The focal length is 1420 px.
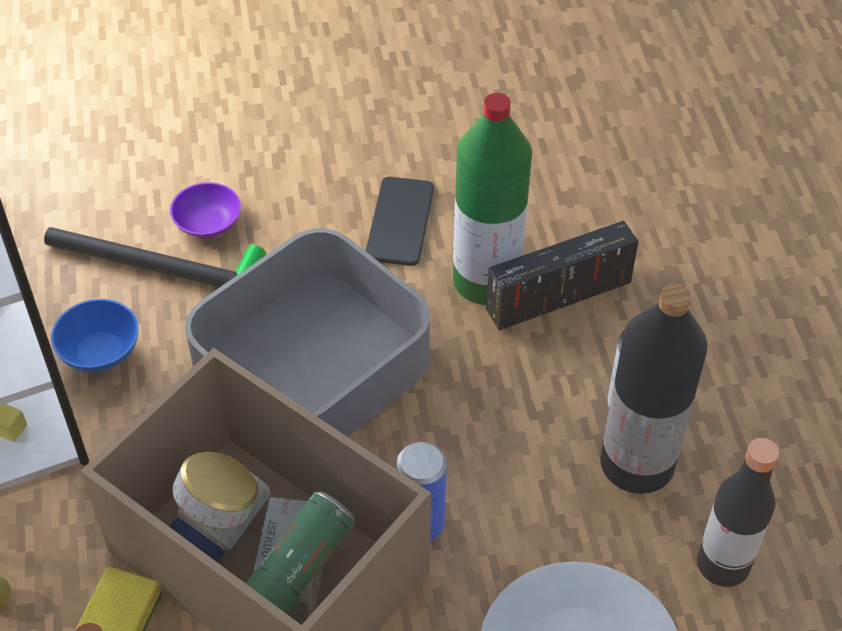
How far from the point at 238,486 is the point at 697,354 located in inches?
19.47

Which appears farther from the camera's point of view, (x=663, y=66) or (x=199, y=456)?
(x=663, y=66)

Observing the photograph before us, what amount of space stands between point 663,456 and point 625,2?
87.4 cm

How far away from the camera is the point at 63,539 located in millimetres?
1600

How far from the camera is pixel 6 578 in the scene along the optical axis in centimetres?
157.0

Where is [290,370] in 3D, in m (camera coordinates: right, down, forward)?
(-0.160, 0.068, 1.741)

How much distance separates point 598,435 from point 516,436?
9.7 centimetres

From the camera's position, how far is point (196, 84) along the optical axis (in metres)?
2.06

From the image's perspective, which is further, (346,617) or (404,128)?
(404,128)

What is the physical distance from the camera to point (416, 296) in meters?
1.71

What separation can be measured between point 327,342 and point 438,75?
1.677 feet

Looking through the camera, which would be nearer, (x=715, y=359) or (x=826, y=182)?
(x=715, y=359)

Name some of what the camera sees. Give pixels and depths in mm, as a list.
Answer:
- bin (319, 328): 1782 mm
- bottle (653, 393): 1483 mm

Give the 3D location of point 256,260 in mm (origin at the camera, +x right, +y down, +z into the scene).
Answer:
(-211, -71, 1825)

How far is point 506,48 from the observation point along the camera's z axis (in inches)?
83.11

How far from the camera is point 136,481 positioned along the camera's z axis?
1.55 meters

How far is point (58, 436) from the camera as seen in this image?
167.0 cm

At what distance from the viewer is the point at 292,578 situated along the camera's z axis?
1.44 m
